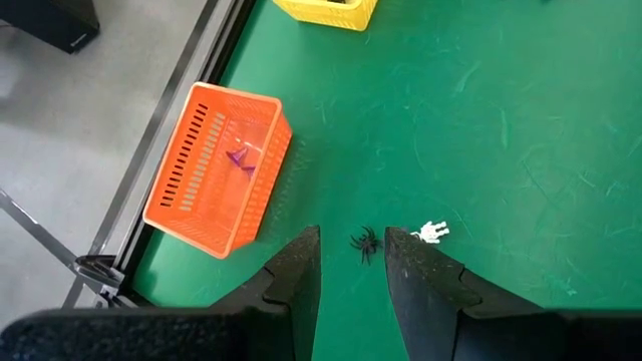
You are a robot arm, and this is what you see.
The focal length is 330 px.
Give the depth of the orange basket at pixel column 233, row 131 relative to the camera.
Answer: It's roughly 37.1cm from the lens.
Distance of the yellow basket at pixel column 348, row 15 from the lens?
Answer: Roughly 31.5cm.
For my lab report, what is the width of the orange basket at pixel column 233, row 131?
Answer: That'd be about 11.4cm.
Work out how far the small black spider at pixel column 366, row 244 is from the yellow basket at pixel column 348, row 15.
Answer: Just about 22.1cm.
